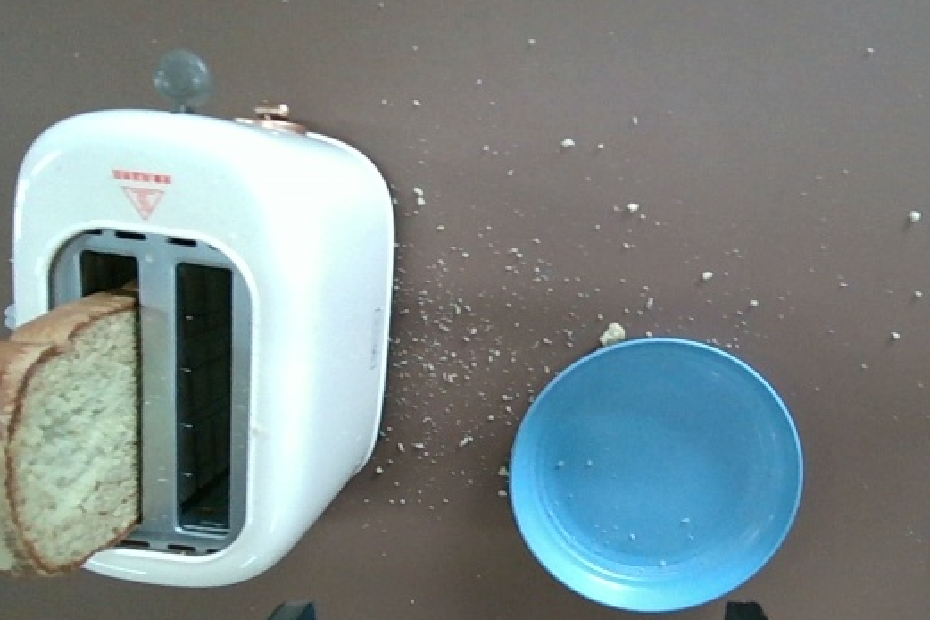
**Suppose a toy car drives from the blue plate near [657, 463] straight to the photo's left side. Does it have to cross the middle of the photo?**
yes

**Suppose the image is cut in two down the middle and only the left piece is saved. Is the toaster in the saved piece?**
yes

